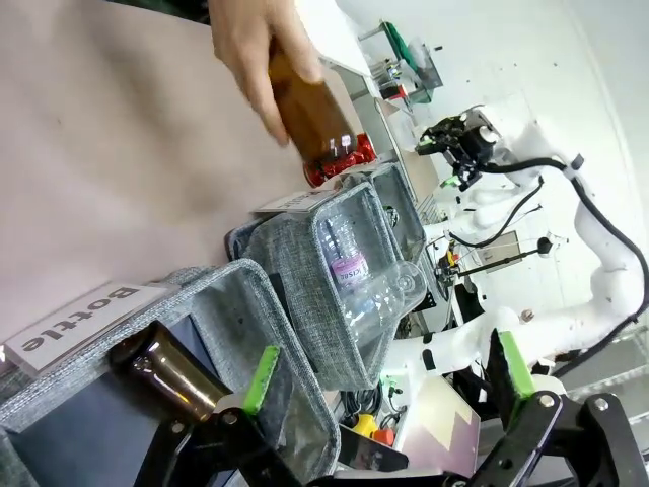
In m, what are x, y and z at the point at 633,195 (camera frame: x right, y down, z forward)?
(2.397, -0.416, 2.115)

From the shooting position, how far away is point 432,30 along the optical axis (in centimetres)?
230.4

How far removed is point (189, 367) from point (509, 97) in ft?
9.233

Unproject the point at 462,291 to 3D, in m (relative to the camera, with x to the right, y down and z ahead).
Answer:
(0.884, 0.273, 2.230)

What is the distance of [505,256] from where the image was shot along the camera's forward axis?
2.422m

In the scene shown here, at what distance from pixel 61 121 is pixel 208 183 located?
0.189 meters

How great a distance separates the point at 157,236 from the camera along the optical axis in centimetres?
32.7

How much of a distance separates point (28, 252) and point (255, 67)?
0.784 feet

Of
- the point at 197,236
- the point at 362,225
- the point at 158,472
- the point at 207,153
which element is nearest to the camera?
the point at 158,472

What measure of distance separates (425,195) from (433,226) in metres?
0.225

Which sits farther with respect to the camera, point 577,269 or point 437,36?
point 577,269

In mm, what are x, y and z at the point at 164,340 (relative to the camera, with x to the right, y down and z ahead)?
(-116, 66, 244)

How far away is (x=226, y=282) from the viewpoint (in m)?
0.329

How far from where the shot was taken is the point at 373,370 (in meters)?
0.444

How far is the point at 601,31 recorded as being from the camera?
6.000 feet

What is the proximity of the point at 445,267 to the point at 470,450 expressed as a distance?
129.3 centimetres

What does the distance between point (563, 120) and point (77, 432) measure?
300.3 centimetres

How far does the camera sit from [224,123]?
465mm

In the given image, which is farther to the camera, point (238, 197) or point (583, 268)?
point (583, 268)

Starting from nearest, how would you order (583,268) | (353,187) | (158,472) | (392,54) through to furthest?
1. (158,472)
2. (353,187)
3. (392,54)
4. (583,268)

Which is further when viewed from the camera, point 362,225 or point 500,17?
point 500,17

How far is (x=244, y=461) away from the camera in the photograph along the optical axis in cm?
8.8

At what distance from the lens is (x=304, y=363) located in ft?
1.113
